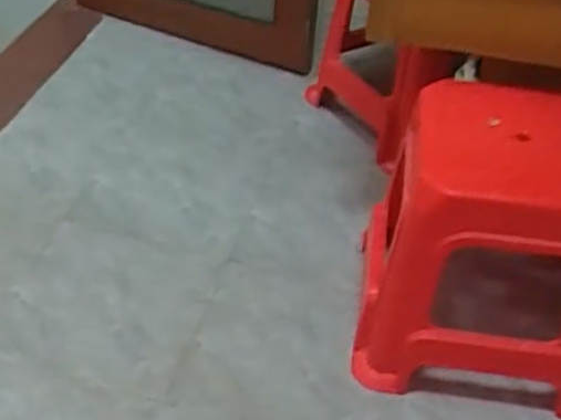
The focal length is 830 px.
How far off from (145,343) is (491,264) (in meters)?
0.557

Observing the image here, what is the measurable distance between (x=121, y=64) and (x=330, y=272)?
71.3cm

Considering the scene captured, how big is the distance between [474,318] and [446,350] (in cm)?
25.4

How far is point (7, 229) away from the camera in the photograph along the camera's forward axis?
1317 mm

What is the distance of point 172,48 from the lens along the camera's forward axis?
178.1cm

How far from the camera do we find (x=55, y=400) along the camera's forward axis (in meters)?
1.112

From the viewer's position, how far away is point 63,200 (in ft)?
4.683

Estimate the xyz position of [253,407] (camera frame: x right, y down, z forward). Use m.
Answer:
(-0.037, 0.273, 1.137)

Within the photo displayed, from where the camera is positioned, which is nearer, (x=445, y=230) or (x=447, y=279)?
(x=445, y=230)

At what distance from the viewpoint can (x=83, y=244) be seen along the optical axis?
1.345 metres

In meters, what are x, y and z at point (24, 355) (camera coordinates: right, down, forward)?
(-0.373, 0.213, 1.180)

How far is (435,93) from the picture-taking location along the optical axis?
3.870 ft

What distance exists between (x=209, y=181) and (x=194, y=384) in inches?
17.55

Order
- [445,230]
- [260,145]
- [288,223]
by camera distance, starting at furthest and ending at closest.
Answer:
[260,145] > [288,223] > [445,230]

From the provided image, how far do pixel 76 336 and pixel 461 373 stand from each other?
0.553m

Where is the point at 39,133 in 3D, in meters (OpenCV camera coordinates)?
(-0.461, -0.148, 1.552)

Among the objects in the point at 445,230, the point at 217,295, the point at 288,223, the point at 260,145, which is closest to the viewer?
the point at 445,230

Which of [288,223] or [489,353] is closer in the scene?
[489,353]

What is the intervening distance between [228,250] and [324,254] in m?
0.160

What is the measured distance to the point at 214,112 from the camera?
1.667 m

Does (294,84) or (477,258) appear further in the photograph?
(294,84)

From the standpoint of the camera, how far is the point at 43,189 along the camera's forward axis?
145.3 cm

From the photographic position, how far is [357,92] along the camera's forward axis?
165.2 centimetres
